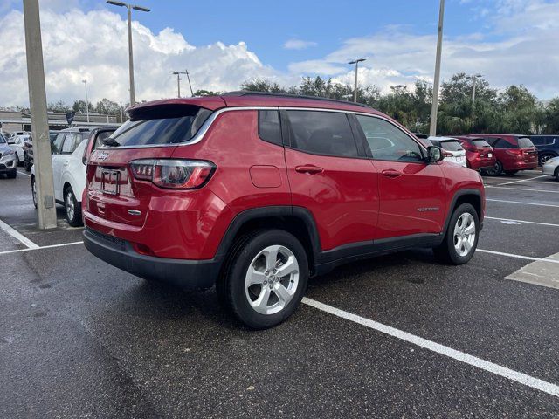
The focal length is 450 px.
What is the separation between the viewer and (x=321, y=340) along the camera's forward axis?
3445 millimetres

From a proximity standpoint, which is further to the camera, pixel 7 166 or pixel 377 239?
pixel 7 166

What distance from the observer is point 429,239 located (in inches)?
196

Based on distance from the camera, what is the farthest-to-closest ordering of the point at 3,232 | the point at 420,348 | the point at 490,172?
the point at 490,172 > the point at 3,232 > the point at 420,348

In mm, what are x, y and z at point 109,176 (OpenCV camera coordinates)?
(-1368, -264, 3652)

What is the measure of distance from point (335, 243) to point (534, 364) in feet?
5.62

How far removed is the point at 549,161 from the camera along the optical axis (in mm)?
17984

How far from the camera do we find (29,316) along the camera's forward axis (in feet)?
12.7

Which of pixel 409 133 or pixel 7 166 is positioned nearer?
pixel 409 133

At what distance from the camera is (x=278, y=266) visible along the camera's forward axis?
3660mm

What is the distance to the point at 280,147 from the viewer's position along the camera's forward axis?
364 centimetres

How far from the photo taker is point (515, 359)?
316cm

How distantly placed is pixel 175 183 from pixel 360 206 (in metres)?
1.76

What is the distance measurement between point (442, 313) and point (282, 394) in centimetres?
188

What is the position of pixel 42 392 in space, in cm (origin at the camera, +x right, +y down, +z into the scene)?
(-143, 111, 274)

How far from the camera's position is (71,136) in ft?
26.6

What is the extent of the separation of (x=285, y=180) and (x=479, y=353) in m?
1.90

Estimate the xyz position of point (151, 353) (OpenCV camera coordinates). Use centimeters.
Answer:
(-91, 103, 324)

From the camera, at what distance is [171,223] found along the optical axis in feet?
10.3

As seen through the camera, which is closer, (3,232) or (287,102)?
(287,102)

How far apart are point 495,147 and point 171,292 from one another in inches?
704

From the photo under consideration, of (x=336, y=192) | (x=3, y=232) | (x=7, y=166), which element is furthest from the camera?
(x=7, y=166)

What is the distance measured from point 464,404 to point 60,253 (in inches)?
205
